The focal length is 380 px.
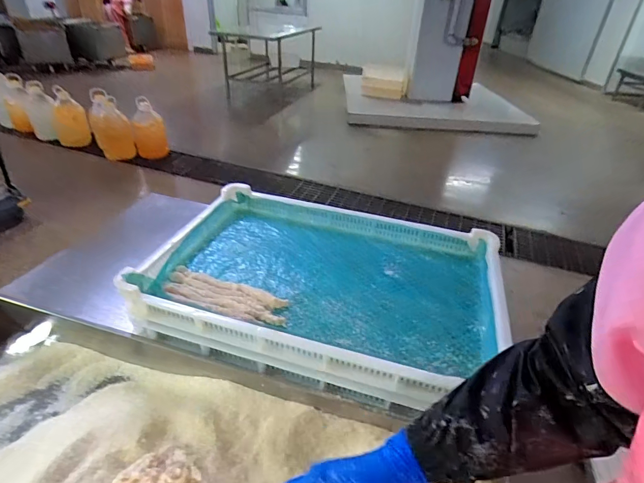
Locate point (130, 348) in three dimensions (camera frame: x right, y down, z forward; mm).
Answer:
(-337, 187, 673)

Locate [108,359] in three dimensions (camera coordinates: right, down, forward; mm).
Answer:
(-373, 206, 668)

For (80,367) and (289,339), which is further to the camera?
(80,367)

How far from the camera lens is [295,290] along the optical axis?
661mm

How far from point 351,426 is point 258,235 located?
0.413 m

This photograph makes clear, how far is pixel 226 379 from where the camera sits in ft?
1.979

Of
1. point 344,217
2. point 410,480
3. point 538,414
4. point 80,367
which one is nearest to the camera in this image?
point 538,414

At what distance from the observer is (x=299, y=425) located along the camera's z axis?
567 mm

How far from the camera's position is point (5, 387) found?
617 mm

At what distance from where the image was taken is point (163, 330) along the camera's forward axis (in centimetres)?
60.5

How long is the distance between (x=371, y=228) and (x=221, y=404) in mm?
449

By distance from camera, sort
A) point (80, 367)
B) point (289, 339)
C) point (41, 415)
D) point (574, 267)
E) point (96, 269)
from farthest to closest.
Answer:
point (574, 267)
point (96, 269)
point (80, 367)
point (41, 415)
point (289, 339)

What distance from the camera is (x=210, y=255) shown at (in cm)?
74.6

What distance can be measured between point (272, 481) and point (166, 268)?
1.252ft

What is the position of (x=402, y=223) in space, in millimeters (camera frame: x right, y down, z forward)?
(168, -37, 802)

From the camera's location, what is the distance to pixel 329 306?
0.632 m

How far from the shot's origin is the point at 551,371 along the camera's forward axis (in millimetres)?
364

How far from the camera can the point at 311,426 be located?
1.859ft

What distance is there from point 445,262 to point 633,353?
1.658ft

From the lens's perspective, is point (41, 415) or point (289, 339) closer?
point (289, 339)

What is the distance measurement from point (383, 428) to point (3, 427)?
0.563 meters

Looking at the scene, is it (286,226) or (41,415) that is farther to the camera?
(286,226)

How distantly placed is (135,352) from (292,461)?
33.4 cm
